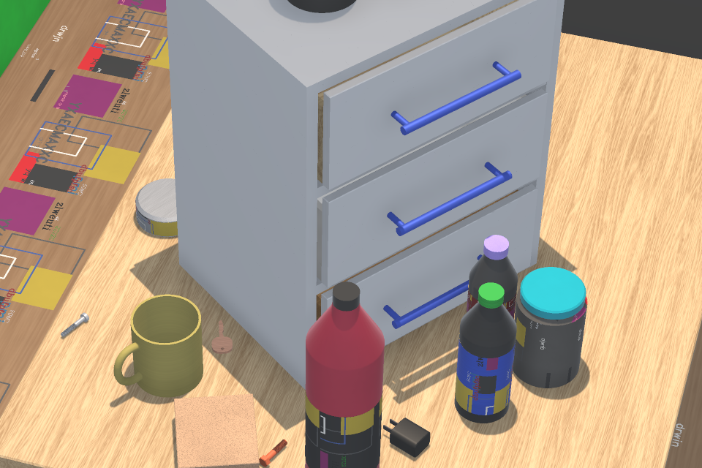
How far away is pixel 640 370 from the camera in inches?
107.37

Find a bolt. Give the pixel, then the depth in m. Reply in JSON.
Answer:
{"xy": [74, 325], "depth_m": 2.756}

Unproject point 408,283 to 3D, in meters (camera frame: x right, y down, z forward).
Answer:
(0.070, 0.061, 2.680)

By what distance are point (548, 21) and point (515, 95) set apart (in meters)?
0.100

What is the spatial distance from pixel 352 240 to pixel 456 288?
0.201 m

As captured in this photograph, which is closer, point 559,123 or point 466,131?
point 466,131

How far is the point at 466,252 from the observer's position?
2.723m

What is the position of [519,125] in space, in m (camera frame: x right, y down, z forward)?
(0.203, -0.131, 2.636)

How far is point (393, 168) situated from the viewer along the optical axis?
8.299ft

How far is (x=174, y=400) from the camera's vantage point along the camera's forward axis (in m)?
2.631

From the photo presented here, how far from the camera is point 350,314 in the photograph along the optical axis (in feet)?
7.819

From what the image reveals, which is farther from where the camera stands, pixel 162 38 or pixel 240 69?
pixel 162 38

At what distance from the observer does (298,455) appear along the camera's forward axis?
103.01 inches

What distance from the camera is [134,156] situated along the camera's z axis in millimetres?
3970

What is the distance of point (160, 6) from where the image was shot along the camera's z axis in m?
4.296

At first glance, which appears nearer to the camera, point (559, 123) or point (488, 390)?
point (488, 390)

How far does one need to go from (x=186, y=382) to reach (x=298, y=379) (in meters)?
0.138

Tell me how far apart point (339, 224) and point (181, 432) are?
31.8 centimetres
